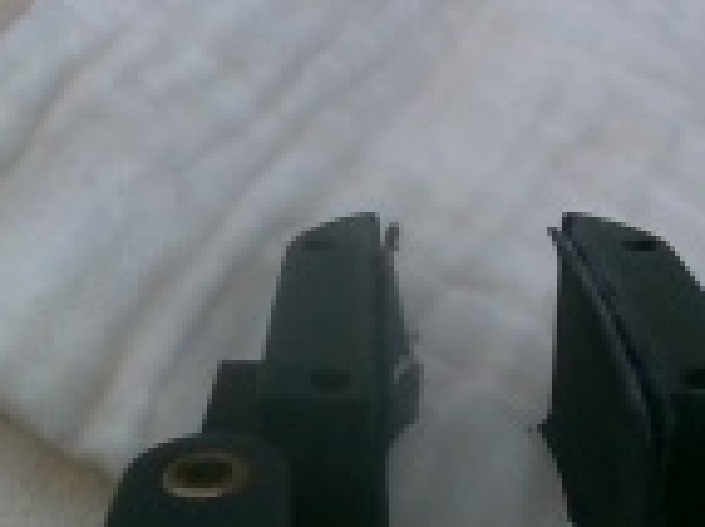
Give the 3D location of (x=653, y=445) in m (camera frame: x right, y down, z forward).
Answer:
(0.021, 0.013, 0.075)

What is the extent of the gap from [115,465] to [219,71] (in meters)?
0.042

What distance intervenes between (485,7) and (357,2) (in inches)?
0.83

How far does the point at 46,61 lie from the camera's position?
106mm

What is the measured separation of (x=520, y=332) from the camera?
105mm

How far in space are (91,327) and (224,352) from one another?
12mm

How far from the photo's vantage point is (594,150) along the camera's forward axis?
4.98 inches

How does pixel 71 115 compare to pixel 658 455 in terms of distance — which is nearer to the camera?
pixel 658 455

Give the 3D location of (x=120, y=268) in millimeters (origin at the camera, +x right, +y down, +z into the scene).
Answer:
(-21, 0, 97)

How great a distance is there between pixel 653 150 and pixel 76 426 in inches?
2.94

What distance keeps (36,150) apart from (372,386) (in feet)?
0.144

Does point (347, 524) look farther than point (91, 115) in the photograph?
No

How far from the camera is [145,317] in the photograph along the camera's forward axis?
0.096 meters

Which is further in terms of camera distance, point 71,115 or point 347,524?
point 71,115

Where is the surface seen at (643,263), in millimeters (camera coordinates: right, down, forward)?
(25, 0, 90)

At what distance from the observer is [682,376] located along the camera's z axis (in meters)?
0.076

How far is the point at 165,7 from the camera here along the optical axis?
115 millimetres

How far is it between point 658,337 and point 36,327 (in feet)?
0.173

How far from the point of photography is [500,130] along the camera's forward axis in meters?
0.124

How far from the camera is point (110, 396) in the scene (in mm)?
93

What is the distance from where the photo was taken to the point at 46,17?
0.123 meters
